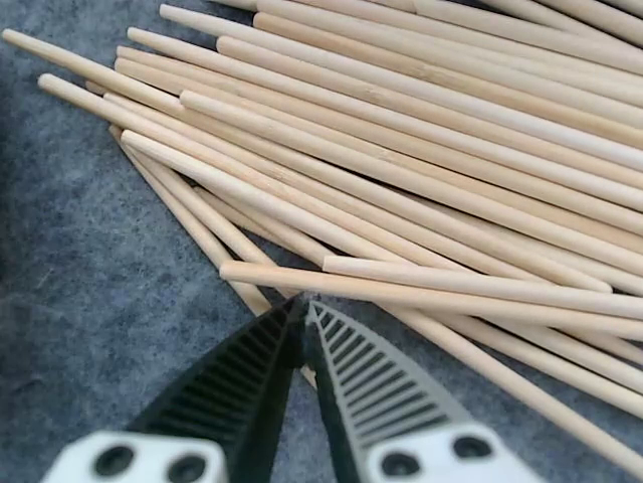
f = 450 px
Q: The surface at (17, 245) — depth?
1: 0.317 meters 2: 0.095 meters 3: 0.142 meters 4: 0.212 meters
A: 3
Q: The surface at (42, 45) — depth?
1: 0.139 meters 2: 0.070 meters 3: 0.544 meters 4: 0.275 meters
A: 1
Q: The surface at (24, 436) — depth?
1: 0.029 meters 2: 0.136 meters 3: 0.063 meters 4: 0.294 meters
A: 2
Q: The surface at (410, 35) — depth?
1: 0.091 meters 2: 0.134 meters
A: 2
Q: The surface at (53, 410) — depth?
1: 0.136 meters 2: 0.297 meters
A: 1
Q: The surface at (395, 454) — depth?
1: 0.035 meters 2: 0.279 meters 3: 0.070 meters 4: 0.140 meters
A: 3
